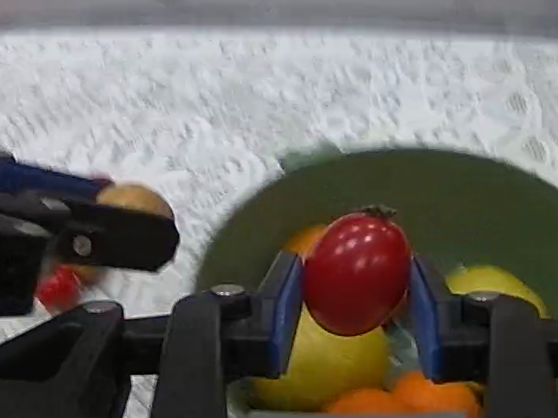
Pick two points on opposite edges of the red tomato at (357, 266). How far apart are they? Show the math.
Real size ≈ 3.1 cm
Edge pixels: (355, 335), (359, 211)
Size in the image = √((359 - 355)² + (335 - 211)²) = 124 px
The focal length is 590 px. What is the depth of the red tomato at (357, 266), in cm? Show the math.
Distance from the camera = focal length · real size / size in the image = 590 · 3.1 / 124 = 14.8 cm
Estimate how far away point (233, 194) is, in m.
0.421
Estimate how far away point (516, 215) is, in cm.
31.3
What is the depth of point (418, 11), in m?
1.696
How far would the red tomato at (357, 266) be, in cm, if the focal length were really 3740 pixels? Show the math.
Distance from the camera = focal length · real size / size in the image = 3740 · 3.1 / 124 = 93.5 cm
